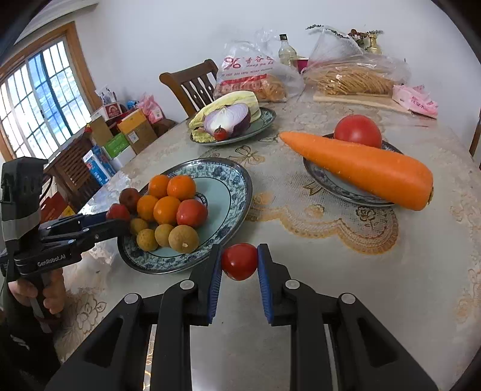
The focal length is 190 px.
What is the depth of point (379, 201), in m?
0.14
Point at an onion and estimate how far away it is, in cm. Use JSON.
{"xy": [228, 120], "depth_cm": 28.4}
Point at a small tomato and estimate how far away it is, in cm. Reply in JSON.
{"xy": [240, 262], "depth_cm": 10.6}
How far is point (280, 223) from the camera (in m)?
0.17
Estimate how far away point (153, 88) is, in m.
1.34
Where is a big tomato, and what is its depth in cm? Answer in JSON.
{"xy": [358, 131], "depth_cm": 16.7}
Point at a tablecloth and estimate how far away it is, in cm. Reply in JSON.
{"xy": [331, 271], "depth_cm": 12.7}
